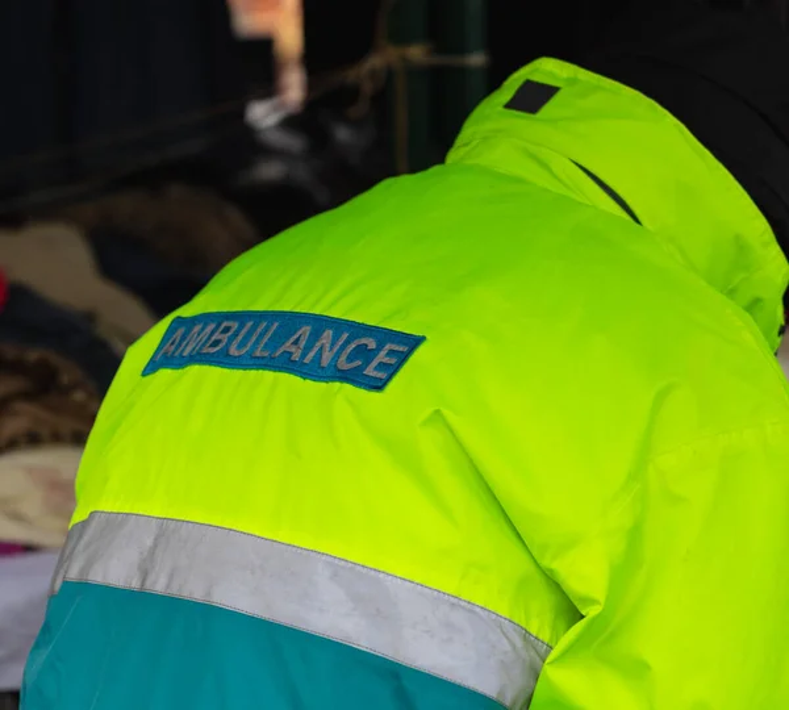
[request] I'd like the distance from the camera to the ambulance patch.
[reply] 1.89 meters
